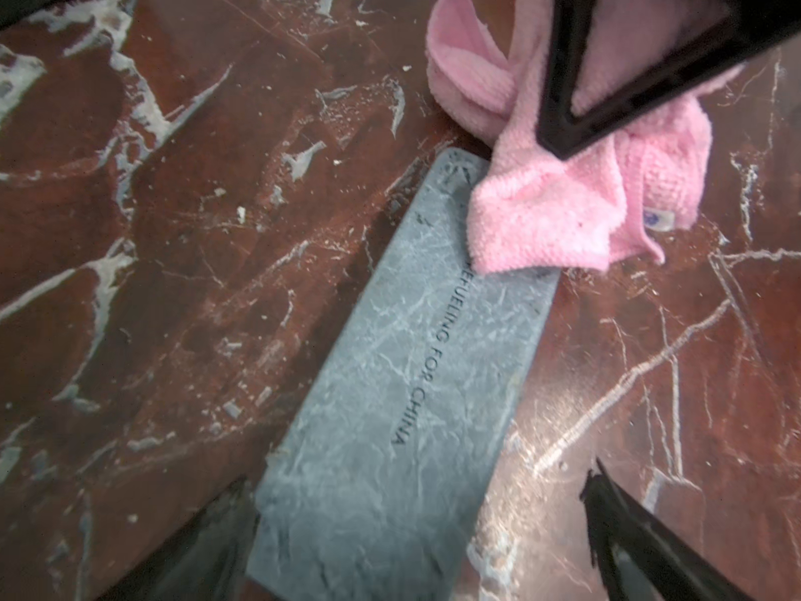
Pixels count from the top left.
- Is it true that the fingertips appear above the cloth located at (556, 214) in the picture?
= no
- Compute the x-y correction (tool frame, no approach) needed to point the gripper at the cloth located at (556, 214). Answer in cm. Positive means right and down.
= [4.8, -5.9]
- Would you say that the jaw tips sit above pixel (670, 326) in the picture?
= no
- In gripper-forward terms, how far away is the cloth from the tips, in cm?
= 5.6
